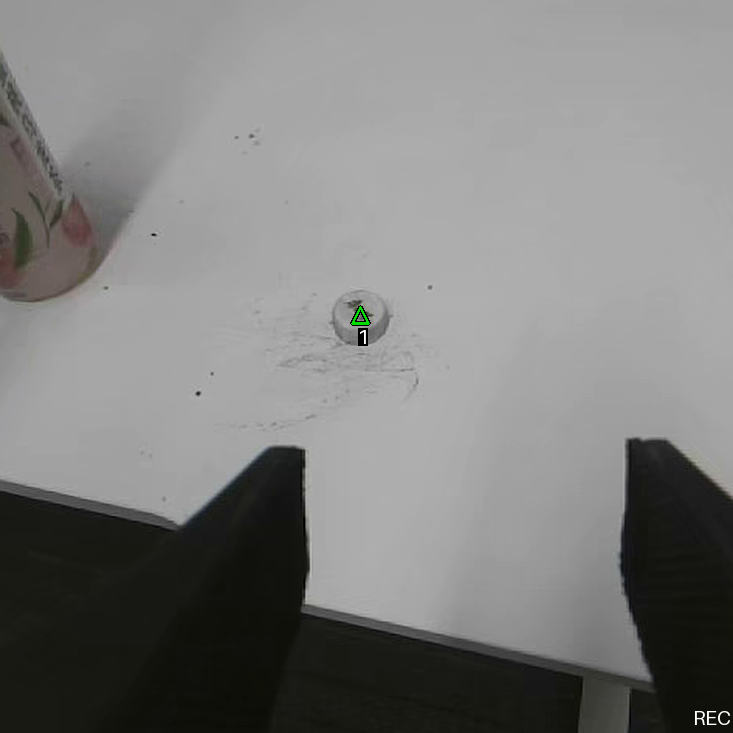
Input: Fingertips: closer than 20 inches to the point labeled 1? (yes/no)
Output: Yes.
